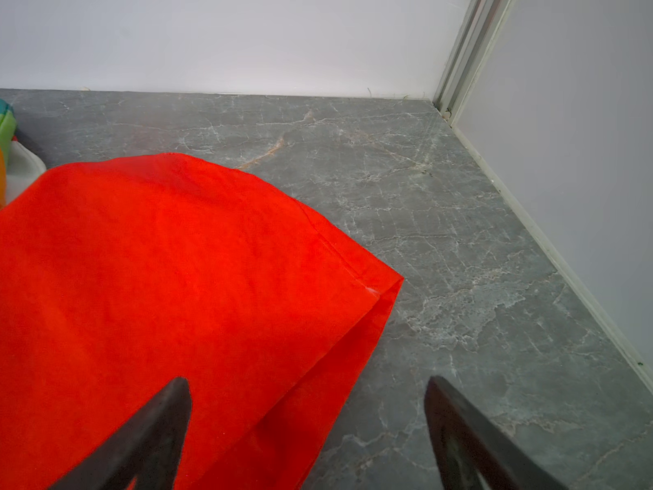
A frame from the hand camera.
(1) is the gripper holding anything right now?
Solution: No, the jaws are open with nothing gripped between them.
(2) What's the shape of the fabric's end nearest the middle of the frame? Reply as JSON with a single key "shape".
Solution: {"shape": "pointed corner"}
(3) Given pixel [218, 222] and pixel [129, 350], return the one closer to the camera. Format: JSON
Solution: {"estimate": "pixel [129, 350]"}
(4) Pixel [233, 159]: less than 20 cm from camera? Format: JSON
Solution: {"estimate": false}
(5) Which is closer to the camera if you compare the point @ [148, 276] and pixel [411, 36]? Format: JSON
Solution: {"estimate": "point @ [148, 276]"}
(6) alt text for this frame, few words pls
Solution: Red fabric on a gray marbled surface
